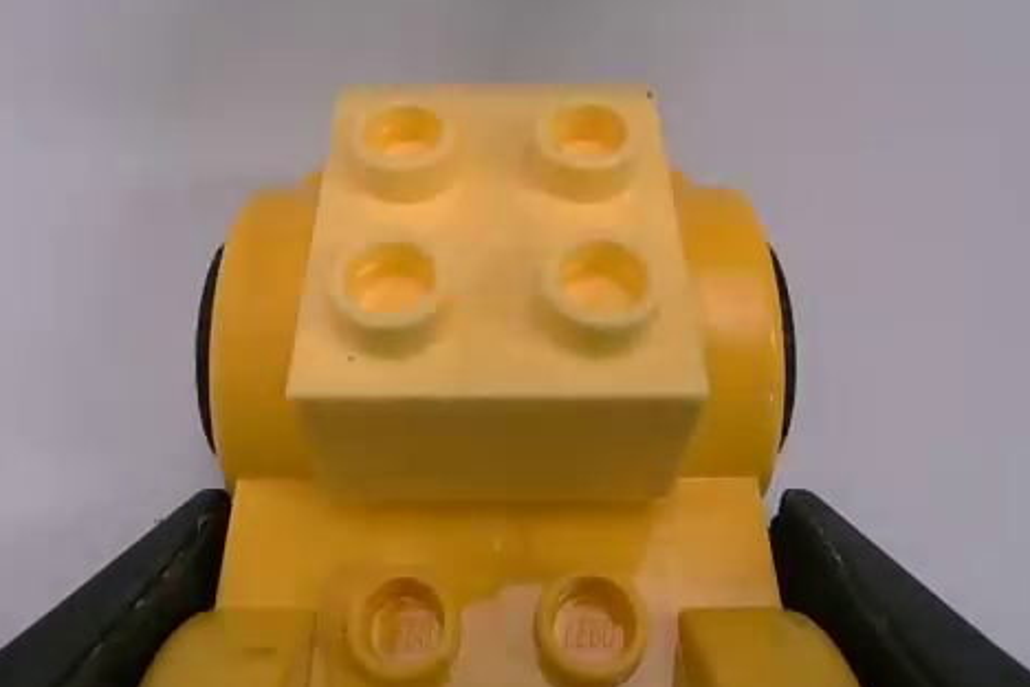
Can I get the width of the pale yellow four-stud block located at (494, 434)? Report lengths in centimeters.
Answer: Approximately 3.2 cm.
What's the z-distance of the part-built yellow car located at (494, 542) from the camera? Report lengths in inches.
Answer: Approximately 3.1 in.
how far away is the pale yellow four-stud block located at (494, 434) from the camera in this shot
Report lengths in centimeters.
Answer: Approximately 6.9 cm.
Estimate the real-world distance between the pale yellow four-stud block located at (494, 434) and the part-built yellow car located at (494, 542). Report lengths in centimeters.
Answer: Approximately 1.6 cm.
